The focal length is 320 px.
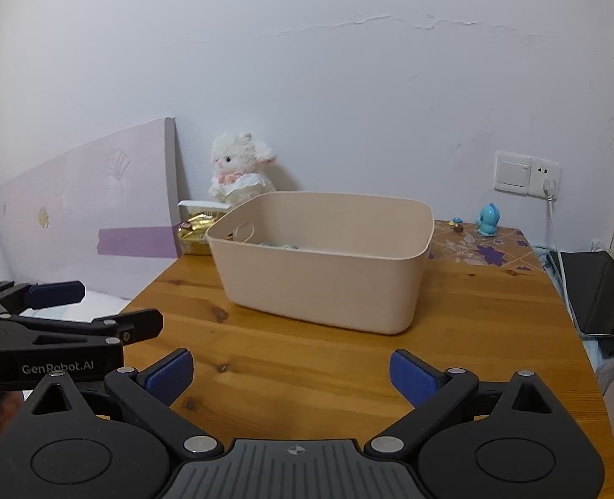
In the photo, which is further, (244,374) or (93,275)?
(93,275)

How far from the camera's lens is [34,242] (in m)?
1.048

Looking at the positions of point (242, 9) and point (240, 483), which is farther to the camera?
point (242, 9)

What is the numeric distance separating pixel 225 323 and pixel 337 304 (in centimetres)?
17.0

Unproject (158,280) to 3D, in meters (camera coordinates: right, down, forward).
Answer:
(-0.288, 0.056, 0.562)

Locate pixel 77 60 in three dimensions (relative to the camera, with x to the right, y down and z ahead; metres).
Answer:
(-0.763, -0.673, 0.719)

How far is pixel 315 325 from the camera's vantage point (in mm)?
417

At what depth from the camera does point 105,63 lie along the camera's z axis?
709 millimetres

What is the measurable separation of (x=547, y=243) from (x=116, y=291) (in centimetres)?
132.4

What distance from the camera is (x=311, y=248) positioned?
58.1 cm

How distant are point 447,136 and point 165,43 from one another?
743 mm

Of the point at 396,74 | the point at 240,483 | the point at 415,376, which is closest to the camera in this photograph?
the point at 240,483

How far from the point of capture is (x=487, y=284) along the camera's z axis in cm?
45.9

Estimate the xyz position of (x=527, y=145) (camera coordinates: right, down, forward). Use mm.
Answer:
(490, -244, 556)

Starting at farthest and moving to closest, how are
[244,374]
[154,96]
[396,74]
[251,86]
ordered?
1. [154,96]
2. [251,86]
3. [396,74]
4. [244,374]

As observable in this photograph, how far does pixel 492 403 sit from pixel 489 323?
0.366 meters

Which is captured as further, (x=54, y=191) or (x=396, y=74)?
(x=54, y=191)

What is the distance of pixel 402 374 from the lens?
11.7cm

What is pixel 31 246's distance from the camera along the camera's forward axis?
106.7cm

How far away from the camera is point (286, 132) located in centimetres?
70.7

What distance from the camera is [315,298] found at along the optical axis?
1.251 ft

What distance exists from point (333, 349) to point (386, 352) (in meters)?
0.066

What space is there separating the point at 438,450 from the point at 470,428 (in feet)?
0.038
